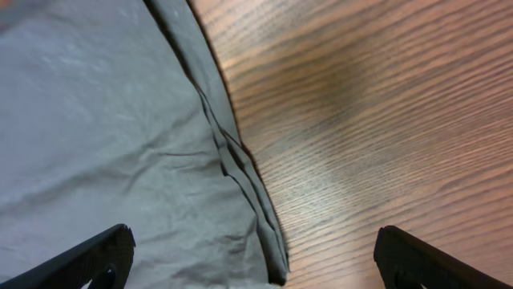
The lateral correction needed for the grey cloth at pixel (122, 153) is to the left.
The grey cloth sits 23.7 cm from the camera.
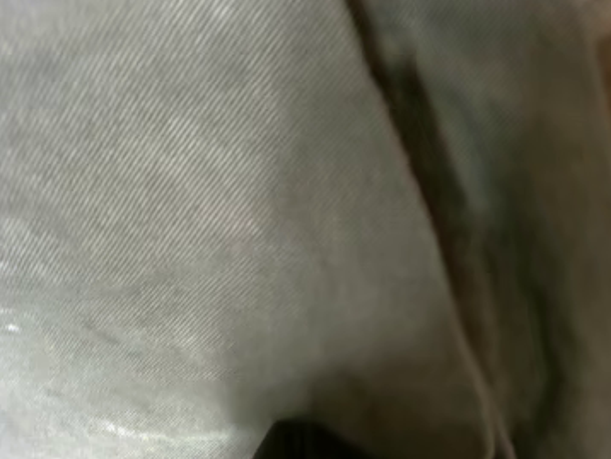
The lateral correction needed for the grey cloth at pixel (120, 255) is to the left.
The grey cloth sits 9.1 cm from the camera.
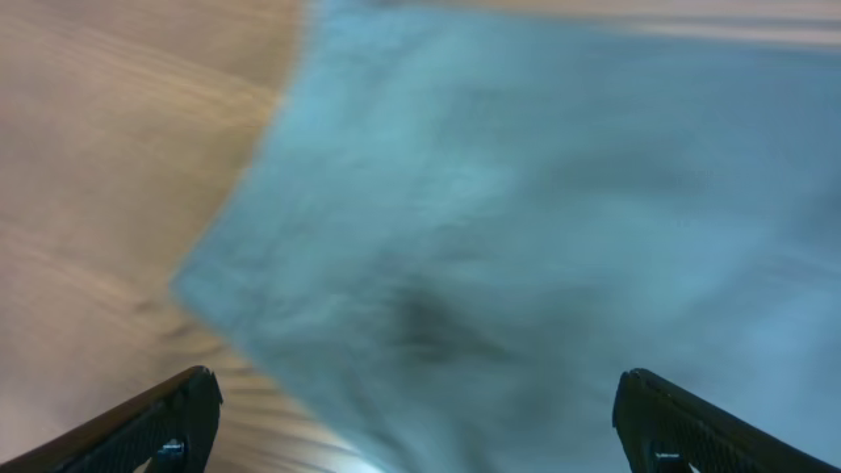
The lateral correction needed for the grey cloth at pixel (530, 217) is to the right.
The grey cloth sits 21.9 cm from the camera.
